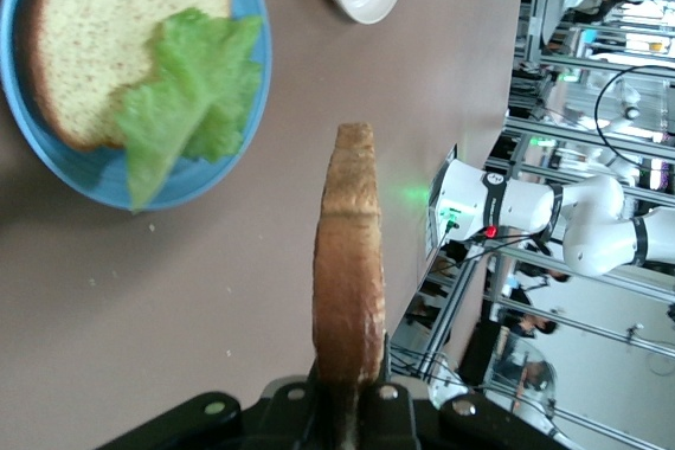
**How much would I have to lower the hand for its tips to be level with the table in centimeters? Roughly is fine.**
23

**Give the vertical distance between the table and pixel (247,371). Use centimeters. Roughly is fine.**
0

